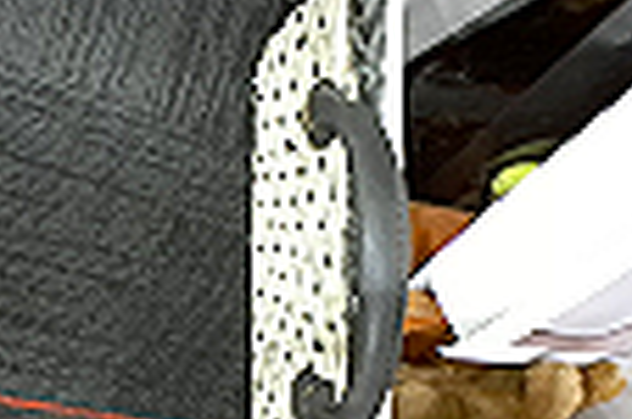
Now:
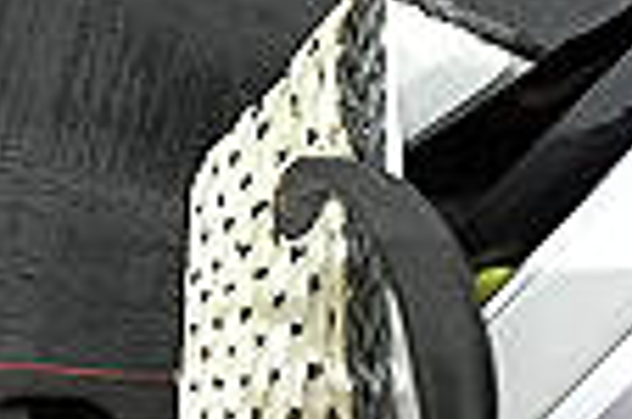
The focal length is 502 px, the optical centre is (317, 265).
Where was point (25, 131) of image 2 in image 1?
[131, 75]
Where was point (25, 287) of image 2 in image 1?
[110, 299]
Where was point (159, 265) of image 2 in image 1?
hidden
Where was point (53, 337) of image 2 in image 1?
[141, 375]
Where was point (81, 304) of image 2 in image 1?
[183, 330]
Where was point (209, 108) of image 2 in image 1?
hidden
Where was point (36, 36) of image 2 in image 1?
out of view
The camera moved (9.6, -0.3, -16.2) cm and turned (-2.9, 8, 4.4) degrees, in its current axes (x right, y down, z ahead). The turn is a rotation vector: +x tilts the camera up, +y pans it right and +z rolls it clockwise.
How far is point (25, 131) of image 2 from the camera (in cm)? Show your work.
Match in image 1: (131, 75)
Lens distortion: small
Corrected for the turn = (131, 75) rotated by (2.9, -8, -4.4) degrees = (25, 50)
Parallax in y = 50 - 131 = -81 px
Pixels from centre = 50 - 265 = -215 px
Depth = (focal length * move down - pixels from centre * move ahead) / parallax = (502 * (-0.3) - (-215) * (-16.2)) / (-81) = (-150.6 - 3483) / (-81) = -3633.6 / (-81) = 44.9 cm
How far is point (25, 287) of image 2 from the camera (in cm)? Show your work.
Match in image 1: (110, 299)
Lens distortion: small
Corrected for the turn = (110, 299) rotated by (2.9, -8, -4.4) degrees = (26, 295)
Parallax in y = 295 - 287 = 8 px, too small to triangulate
Depth: about 46.2 cm
